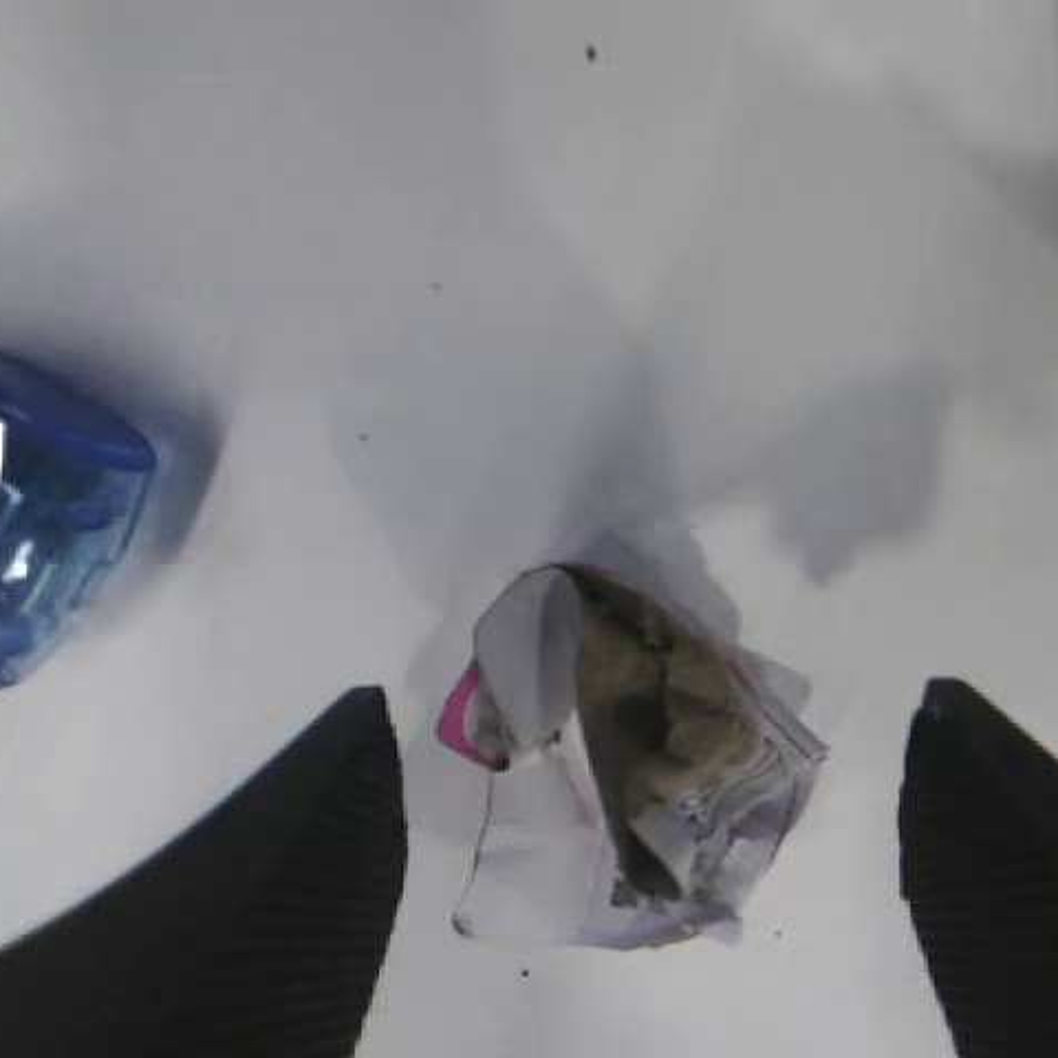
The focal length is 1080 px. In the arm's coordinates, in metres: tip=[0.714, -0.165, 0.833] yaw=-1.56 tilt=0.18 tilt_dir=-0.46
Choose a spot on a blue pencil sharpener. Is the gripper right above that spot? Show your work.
Blue pencil sharpener: pixel (49, 468)
Spot straight below the gripper: (640, 676)
Error right in the image ≈ -0.069 m
Error up in the image ≈ 0.025 m
Image right, in the arm's axes = (cos(yaw), sin(yaw)) = (cos(-1.56), sin(-1.56)) = (0.011, -1.000)
Image up, in the arm's axes = (-sin(yaw), cos(yaw)) = (1.000, 0.011)
Move = error right × image right + error up × image up = -0.069 × (0.011, -1.000) + 0.025 × (1.000, 0.011) = (0.024, 0.069) m
Target = tip + move = (0.714, -0.165) + (0.024, 0.069) = (0.738, -0.096) m
Distance to move = √(0.024² + 0.069²) = 0.073 m
Lined up (within 0.02 m)? 0.073 ≥ 0.02, so no
